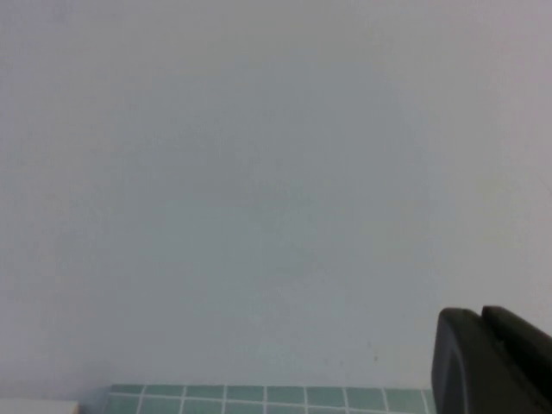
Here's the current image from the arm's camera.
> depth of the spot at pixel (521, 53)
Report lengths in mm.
Roughly 528 mm
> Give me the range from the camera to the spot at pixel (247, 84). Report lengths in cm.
Roughly 51.2 cm
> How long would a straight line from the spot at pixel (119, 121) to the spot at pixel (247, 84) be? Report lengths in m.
Roughly 0.129 m
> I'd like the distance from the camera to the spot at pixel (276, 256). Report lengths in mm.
Roughly 582 mm
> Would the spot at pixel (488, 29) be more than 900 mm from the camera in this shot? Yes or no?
No
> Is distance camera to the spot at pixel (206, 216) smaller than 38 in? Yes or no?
Yes
